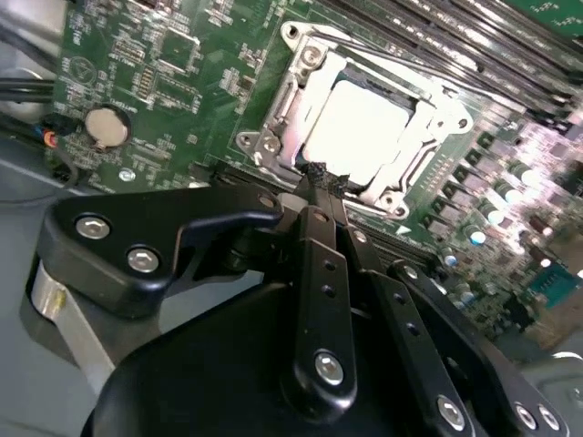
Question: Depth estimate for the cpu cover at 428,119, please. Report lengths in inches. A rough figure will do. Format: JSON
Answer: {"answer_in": 7}

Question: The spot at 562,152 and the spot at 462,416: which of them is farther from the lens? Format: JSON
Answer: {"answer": "spot at 562,152"}

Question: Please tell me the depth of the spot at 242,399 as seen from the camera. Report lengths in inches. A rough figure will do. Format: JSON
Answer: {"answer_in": 2}

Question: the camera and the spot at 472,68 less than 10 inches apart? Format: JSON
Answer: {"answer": true}

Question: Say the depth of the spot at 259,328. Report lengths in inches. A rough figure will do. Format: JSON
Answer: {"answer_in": 3}

